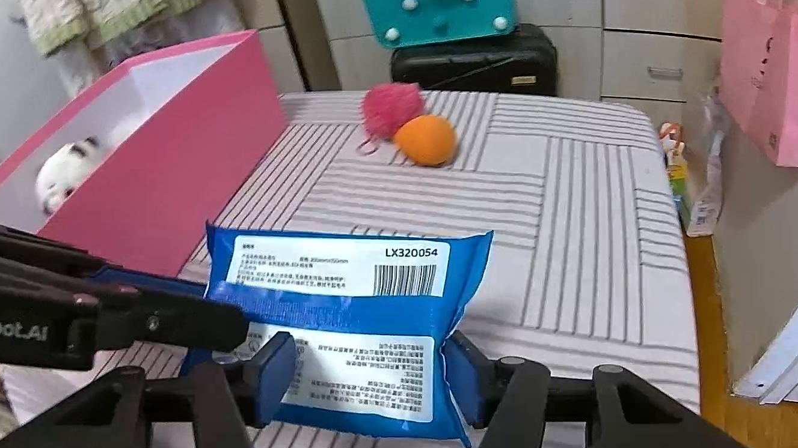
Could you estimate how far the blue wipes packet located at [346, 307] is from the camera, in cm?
15.4 cm
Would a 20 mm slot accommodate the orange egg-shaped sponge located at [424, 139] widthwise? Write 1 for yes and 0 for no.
0
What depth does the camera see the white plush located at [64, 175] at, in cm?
35.0 cm
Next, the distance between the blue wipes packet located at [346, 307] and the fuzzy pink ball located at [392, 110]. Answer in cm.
26.6 cm
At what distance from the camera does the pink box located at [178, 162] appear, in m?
0.317 m
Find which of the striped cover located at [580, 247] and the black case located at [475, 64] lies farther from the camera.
the black case
